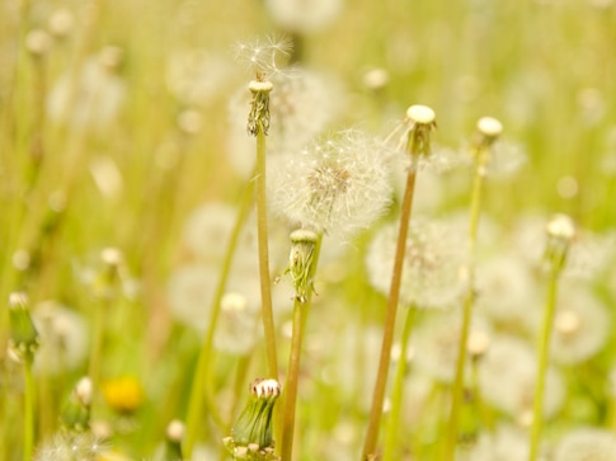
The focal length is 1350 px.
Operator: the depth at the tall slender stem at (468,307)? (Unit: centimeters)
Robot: 54.3 centimeters from the camera.
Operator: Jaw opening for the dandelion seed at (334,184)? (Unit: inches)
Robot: Roughly 1.6 inches.
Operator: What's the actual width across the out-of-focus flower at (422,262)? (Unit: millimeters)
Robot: Looks like 41 millimeters.
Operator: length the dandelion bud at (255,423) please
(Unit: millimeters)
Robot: I make the dandelion bud at (255,423) about 27 millimeters.
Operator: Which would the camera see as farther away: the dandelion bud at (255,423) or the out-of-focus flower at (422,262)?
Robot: It's the out-of-focus flower.
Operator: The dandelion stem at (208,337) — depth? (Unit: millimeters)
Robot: 554 millimeters from the camera.
